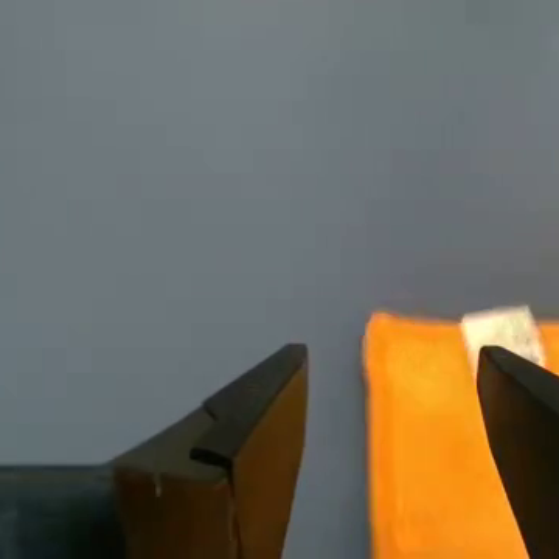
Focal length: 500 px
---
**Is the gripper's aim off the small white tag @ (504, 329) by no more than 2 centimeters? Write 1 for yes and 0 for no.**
0

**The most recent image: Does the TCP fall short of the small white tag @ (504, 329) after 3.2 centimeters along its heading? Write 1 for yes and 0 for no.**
1

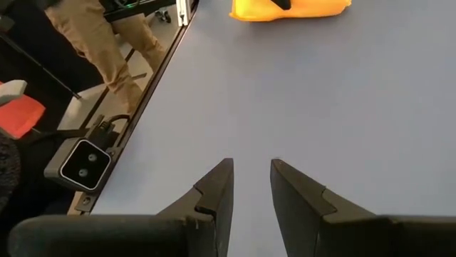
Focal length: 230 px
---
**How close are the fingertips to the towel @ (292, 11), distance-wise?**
27.4 centimeters

